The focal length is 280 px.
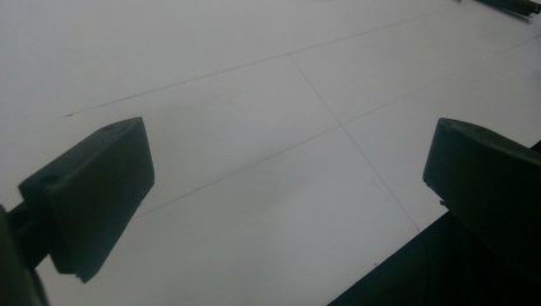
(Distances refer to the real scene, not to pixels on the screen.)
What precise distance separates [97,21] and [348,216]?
0.274 metres

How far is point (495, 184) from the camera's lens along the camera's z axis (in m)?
0.061

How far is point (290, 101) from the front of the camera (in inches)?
9.86

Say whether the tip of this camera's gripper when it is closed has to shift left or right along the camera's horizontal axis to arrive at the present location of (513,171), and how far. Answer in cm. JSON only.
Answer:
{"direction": "right", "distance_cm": 4.6}

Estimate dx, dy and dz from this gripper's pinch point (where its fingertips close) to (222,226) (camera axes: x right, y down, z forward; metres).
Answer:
(-0.037, 0.054, 0.079)

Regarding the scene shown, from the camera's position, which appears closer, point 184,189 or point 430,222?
point 184,189

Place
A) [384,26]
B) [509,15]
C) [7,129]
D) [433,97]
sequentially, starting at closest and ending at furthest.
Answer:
1. [7,129]
2. [433,97]
3. [384,26]
4. [509,15]

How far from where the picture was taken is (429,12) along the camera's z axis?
0.372 meters

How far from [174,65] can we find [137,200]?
19.1 centimetres

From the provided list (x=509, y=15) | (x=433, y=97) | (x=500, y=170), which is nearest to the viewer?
(x=500, y=170)

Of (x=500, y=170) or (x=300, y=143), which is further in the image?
(x=300, y=143)

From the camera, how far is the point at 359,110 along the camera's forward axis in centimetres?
26.3

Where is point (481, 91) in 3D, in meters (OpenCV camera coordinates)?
(0.244, -0.072, 0.317)

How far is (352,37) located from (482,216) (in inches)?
11.45

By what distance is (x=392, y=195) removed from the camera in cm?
22.7

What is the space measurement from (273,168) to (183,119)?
82mm

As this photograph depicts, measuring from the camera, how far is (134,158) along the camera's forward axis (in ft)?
0.257

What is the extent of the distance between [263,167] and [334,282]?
3.73 inches

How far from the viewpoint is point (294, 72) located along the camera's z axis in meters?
0.268

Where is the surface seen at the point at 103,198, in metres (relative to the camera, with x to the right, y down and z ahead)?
(-0.040, 0.011, 0.066)

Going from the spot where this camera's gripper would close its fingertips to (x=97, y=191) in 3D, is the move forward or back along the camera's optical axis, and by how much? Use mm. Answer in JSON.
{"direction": "back", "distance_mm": 44}

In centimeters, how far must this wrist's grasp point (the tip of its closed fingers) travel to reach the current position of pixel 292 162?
11.5

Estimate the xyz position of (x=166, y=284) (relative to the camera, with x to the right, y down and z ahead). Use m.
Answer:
(-0.062, 0.079, 0.164)

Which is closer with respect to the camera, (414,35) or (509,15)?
(414,35)

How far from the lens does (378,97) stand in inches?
10.89

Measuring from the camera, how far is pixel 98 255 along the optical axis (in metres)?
0.064

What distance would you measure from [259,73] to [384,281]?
19.8 cm
